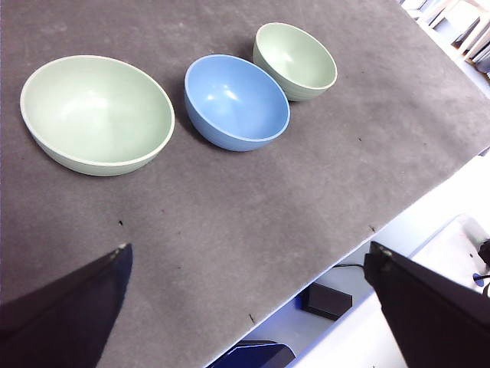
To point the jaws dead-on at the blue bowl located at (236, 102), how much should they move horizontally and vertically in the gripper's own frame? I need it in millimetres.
left 20 mm; up 10 mm

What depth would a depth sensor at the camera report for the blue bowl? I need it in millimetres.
about 480 mm

